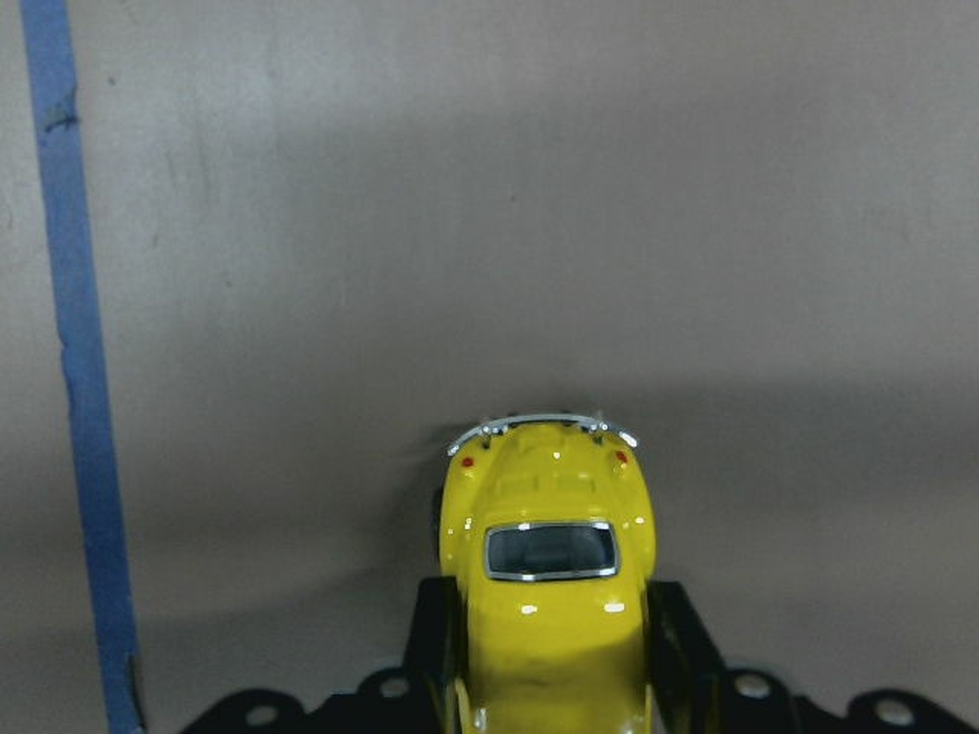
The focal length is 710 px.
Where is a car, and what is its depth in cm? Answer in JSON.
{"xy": [545, 513], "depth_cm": 13.8}
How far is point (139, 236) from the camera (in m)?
0.163
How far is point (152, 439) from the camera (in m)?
0.169
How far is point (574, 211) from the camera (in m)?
0.163
